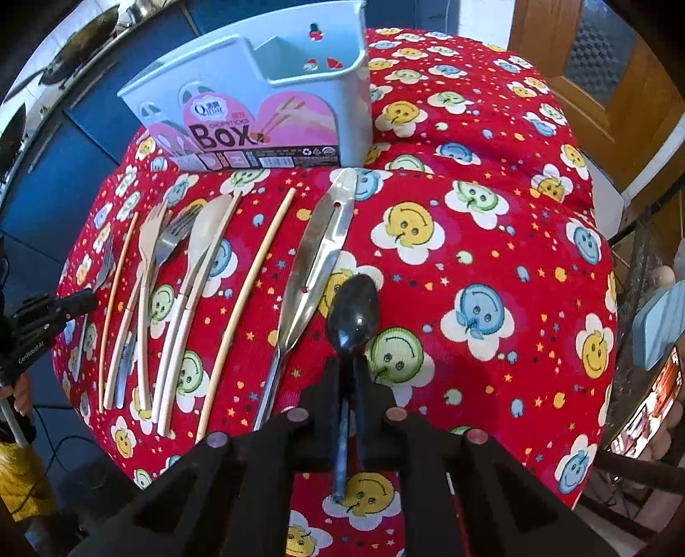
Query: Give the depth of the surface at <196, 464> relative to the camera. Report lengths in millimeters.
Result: Around 53 mm.
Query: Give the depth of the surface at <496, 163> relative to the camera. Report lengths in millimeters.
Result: Around 162 mm.
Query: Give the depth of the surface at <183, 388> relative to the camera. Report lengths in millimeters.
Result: Around 135 mm.
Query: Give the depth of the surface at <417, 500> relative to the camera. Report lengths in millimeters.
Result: Around 45 mm.
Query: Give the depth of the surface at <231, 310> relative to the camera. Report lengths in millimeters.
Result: Around 143 mm.
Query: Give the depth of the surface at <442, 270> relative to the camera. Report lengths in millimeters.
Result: Around 131 mm.
